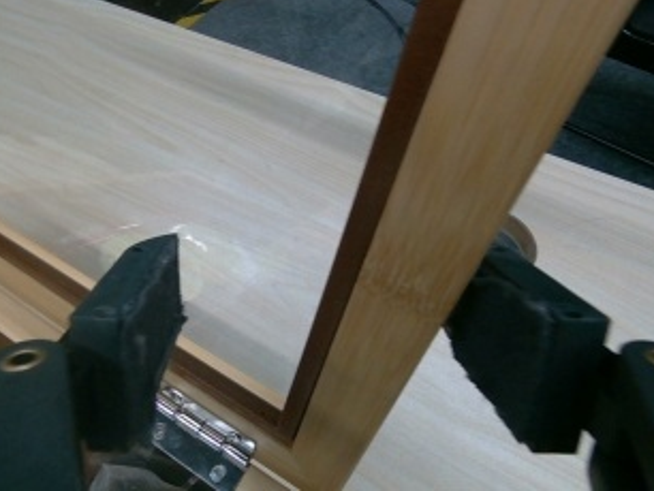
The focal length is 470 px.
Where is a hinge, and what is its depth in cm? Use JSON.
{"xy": [193, 436], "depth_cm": 15.3}
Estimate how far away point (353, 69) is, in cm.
130.0
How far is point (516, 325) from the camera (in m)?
0.074
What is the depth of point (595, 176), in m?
0.296
